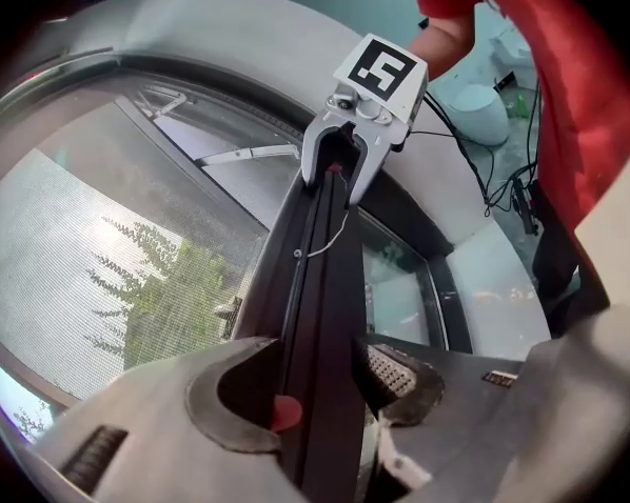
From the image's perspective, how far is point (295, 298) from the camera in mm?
111

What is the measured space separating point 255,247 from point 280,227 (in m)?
0.466

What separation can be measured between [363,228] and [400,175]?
0.747 ft

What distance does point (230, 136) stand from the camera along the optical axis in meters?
0.355

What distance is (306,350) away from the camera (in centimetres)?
9.8

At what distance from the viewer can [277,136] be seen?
33.0 cm

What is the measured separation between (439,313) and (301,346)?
0.724 metres

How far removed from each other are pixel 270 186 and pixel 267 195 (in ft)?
0.119

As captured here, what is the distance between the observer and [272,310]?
0.338ft

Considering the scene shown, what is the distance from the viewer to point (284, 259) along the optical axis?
0.402 feet

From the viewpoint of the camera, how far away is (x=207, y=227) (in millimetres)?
430

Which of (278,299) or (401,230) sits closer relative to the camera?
(278,299)

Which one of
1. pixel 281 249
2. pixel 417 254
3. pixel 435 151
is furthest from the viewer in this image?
pixel 417 254

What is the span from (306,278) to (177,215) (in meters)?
0.462

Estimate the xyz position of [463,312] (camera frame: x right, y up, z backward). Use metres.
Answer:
(0.603, -0.245, -0.478)

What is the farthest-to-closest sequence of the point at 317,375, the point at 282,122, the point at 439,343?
the point at 439,343, the point at 282,122, the point at 317,375

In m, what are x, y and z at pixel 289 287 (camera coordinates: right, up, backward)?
(-0.019, -0.027, -0.114)

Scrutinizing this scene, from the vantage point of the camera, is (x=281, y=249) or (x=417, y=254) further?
(x=417, y=254)

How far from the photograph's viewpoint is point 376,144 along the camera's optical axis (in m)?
0.157

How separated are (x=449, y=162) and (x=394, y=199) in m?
0.218

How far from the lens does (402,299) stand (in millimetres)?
695

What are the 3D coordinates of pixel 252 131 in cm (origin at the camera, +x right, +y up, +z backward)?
(-15.8, 30.3, -33.3)

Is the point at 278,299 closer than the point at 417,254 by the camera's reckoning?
Yes
